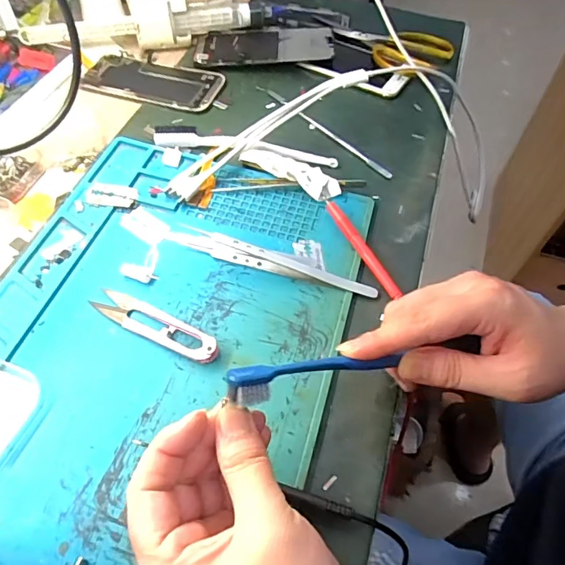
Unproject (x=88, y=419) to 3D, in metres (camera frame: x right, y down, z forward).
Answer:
(-0.121, 0.085, 0.295)

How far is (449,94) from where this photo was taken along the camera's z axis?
19.88 inches

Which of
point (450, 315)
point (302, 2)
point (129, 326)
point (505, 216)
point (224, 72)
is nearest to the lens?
point (450, 315)

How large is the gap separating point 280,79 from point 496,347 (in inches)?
15.22

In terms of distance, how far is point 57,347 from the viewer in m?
0.32

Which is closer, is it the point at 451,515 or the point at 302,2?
the point at 302,2

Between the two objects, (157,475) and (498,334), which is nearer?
(157,475)

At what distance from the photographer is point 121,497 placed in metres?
0.27

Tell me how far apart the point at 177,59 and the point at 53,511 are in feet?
1.57

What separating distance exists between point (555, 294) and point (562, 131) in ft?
1.21

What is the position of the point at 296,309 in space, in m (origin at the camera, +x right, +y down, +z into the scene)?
(0.010, 0.019, 0.348)

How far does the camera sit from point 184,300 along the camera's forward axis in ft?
1.14

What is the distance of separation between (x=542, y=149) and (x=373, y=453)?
3.463ft

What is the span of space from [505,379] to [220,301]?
0.637 feet

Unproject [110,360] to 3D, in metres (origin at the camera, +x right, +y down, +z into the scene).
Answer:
(-0.116, 0.052, 0.318)

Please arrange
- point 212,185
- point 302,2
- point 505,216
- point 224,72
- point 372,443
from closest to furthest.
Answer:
point 372,443 < point 212,185 < point 224,72 < point 302,2 < point 505,216

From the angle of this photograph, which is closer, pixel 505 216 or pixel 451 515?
pixel 451 515

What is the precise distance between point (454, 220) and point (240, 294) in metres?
1.11

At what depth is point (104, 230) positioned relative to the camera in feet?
1.25

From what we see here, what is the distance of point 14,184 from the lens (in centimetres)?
40.1

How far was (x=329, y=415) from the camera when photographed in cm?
30.5

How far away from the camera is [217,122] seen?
0.47m

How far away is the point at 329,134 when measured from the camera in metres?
0.46
